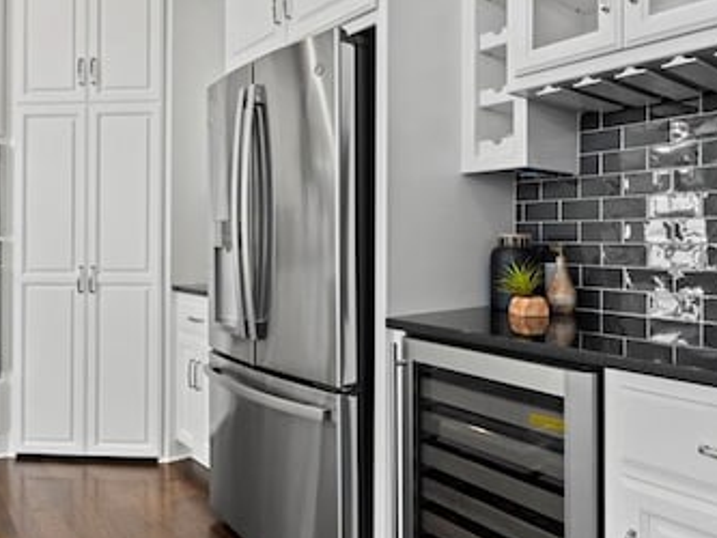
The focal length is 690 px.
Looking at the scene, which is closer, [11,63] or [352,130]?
[352,130]

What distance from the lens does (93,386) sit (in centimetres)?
364

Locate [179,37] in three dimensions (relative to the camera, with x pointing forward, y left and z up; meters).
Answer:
(3.63, 0.94, 1.23)

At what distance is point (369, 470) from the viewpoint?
2147 millimetres

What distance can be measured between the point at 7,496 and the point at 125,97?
1976 millimetres

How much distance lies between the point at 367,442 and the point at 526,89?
1.14 meters

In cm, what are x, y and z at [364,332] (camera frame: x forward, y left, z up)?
(213, -2, -19)

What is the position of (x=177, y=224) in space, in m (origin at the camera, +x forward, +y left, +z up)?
(3.67, 0.95, 0.24)

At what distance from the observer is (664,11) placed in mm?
1549

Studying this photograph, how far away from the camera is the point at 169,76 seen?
141 inches

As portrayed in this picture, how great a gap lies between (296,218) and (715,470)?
4.47ft

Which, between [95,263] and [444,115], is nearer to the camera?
[444,115]

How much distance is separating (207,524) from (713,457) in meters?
2.10

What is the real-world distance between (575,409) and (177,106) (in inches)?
110

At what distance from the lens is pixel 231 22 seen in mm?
2853

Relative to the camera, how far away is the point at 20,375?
3672 mm

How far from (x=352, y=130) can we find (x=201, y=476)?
2.09 meters

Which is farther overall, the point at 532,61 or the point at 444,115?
the point at 444,115

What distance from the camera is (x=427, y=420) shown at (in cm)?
196

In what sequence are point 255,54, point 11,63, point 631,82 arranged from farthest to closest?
point 11,63
point 255,54
point 631,82

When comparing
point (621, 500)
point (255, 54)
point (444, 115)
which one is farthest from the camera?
point (255, 54)

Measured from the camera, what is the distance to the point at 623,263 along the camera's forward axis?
6.90ft

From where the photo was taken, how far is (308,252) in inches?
85.4
